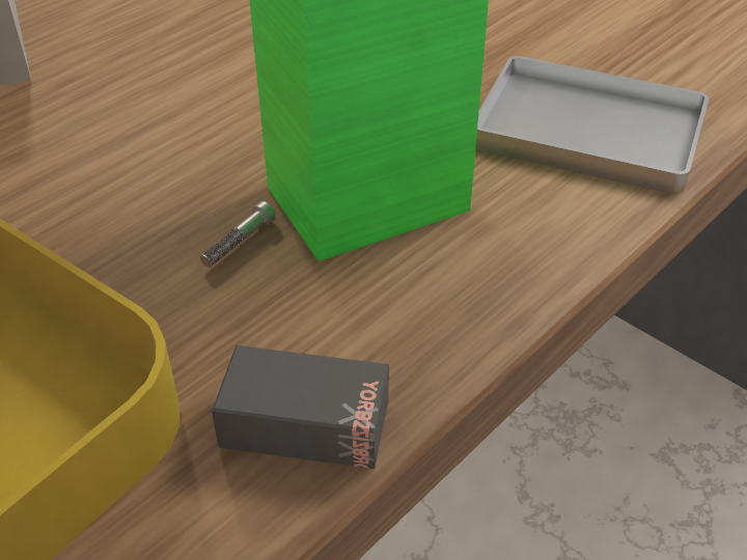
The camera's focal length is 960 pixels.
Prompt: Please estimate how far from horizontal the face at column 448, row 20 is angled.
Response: Around 90 degrees.

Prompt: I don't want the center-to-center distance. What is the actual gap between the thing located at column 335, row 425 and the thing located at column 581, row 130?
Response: Around 15.0 centimetres.

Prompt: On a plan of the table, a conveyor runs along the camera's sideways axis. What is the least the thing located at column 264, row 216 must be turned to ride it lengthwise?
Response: Around 55 degrees.

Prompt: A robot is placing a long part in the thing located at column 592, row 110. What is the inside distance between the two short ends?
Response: Around 9.2 centimetres.

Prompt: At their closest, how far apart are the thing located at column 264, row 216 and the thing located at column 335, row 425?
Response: Around 5.8 centimetres.

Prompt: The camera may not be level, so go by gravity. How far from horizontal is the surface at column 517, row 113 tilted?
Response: Around 0 degrees.

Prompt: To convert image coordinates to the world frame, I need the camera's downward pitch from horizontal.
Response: Around 44 degrees.

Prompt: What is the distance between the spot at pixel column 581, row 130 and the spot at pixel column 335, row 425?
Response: Around 21.3 centimetres.

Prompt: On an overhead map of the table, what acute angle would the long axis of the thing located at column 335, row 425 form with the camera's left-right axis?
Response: Around 10 degrees.

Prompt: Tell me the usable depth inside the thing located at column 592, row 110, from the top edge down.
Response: Around 0.9 centimetres.

